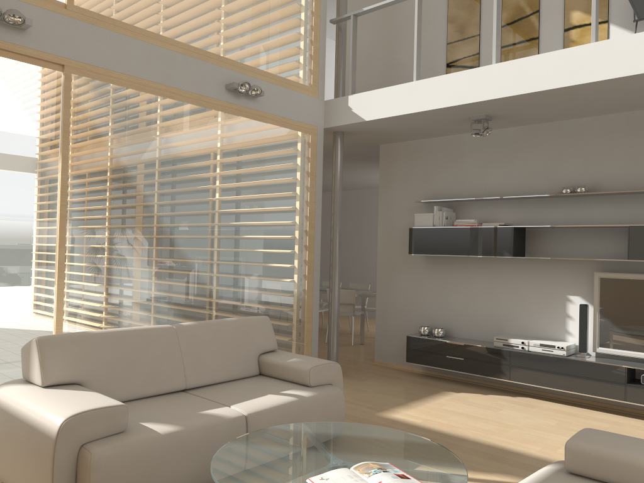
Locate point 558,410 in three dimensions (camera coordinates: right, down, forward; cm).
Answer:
(212, 151, 498)

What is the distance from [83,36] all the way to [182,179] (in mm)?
1296

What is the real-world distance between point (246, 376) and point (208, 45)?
113 inches

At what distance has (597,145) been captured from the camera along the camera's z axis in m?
5.21

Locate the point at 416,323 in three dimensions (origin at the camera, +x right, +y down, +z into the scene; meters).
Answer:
(1.09, 0.95, 6.47)

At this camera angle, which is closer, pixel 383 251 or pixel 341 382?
pixel 341 382

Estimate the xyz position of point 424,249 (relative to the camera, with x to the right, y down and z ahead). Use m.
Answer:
(1.12, 0.09, 6.09)

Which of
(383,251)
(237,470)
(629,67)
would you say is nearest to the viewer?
(237,470)

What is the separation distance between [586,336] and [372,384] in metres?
2.10

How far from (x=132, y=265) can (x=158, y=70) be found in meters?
1.60

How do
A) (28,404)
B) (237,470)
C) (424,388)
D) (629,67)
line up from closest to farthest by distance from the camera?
(237,470) < (28,404) < (629,67) < (424,388)

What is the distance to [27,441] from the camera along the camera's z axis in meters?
2.75

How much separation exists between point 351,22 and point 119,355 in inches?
165

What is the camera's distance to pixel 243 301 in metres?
5.23

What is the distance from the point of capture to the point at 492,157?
232 inches

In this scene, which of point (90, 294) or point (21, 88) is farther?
point (90, 294)

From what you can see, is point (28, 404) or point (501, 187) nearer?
point (28, 404)

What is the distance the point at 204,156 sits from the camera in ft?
16.0

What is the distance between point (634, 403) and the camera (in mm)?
4678

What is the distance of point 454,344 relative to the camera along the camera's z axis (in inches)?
229

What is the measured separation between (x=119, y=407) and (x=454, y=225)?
4061 millimetres

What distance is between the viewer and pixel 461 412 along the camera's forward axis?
4.84m

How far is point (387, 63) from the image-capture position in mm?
6857
